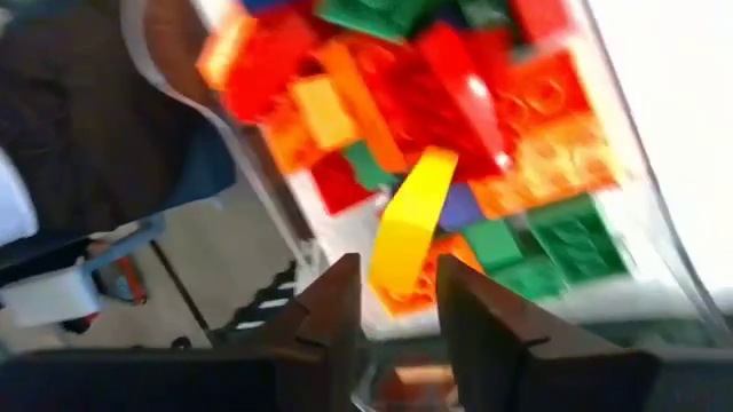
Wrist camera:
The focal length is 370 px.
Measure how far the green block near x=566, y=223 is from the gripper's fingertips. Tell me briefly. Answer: 0.122m.
